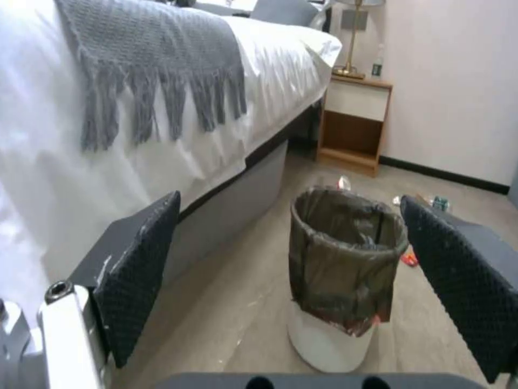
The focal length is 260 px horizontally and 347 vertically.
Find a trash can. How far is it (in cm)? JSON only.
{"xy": [339, 219], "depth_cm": 68.7}
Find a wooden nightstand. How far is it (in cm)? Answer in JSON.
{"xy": [355, 108], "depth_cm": 157.3}
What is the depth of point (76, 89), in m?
0.322
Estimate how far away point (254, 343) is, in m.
0.617
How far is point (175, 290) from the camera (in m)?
0.721
